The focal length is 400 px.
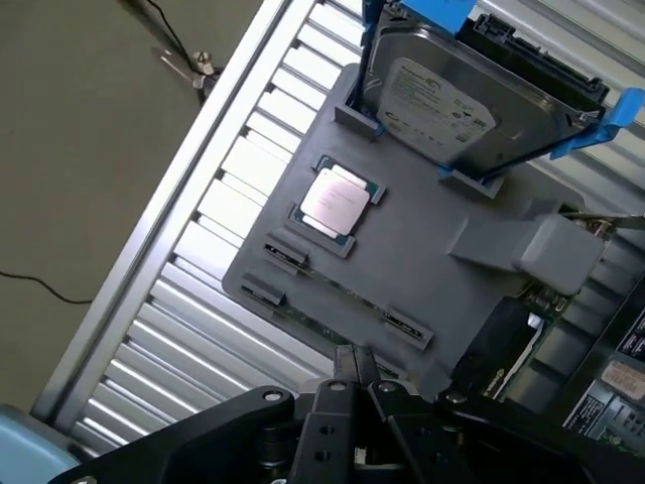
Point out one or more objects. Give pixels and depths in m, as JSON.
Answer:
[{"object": "hard drive", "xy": [454, 95], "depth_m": 0.192}, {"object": "grey holder tray", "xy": [442, 291], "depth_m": 0.312}, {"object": "floor", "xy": [80, 151], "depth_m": 1.210}, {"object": "ram", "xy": [320, 326], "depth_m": 0.316}, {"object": "silver processor chip", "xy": [334, 202], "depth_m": 0.297}]

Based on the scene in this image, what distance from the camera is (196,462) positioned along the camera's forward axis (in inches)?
3.24

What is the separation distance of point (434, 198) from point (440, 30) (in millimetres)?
166

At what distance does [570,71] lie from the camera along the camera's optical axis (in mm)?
157

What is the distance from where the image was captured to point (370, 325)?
31.4cm

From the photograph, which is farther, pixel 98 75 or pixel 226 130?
pixel 98 75

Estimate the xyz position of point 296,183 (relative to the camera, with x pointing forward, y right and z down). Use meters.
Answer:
(0.312, -0.020, -0.050)

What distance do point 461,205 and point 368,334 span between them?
125 millimetres

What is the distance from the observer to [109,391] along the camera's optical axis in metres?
0.337

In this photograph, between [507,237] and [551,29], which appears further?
[551,29]

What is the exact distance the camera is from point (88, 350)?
1.100ft

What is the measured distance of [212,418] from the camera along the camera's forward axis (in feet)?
0.295

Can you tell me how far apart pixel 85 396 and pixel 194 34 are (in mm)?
1126

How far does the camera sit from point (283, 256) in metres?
0.293

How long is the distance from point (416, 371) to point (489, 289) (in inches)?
3.39

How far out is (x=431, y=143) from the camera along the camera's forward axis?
0.881ft

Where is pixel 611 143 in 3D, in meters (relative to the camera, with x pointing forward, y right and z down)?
(0.313, 0.231, -0.082)

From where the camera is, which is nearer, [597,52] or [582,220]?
[582,220]
